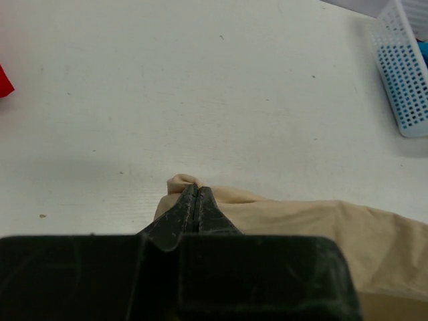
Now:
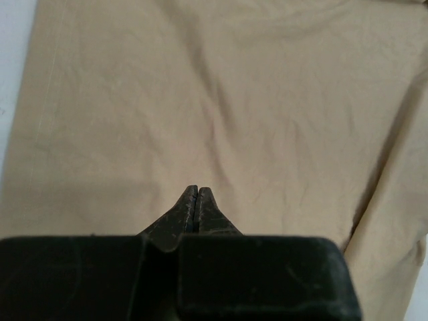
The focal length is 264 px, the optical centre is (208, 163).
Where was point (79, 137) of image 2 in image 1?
[89, 195]
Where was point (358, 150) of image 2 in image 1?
[282, 163]
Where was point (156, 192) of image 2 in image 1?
[139, 218]
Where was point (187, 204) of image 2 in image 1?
on the gripper
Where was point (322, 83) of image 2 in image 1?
[236, 128]
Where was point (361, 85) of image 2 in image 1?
[268, 121]
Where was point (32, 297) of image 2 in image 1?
on the gripper
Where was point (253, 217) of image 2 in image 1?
hidden
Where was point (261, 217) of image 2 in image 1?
hidden
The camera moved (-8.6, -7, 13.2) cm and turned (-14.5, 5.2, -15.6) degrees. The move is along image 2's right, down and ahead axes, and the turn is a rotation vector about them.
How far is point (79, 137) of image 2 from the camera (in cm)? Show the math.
Match in image 1: (89, 195)
Lens distortion: small
Without the rotation = (89, 195) rotated by (14.5, -5.2, 15.6) degrees = (61, 90)
Disparity in y = 90 - 137 = -47 px
Pixels from centre = 90 - 163 = -73 px
Depth = (focal length * move down - pixels from centre * move ahead) / disparity = (264 * (-7) - (-73) * 13.2) / (-47) = (-1848 - (-963.6)) / (-47) = -884.4 / (-47) = 18.8 cm
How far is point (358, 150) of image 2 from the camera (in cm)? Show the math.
Match in image 1: (282, 163)
Lens distortion: small
Without the rotation = (282, 163) rotated by (14.5, -5.2, 15.6) degrees = (265, 113)
Disparity in x = 265 - 358 = -93 px
Pixels from centre = 265 - 208 = 57 px
Depth = (focal length * move right - pixels from centre * move ahead) / disparity = (264 * (-8.6) - 57 * 13.2) / (-93) = (-2270.4 - 752.4) / (-93) = -3022.8 / (-93) = 32.5 cm
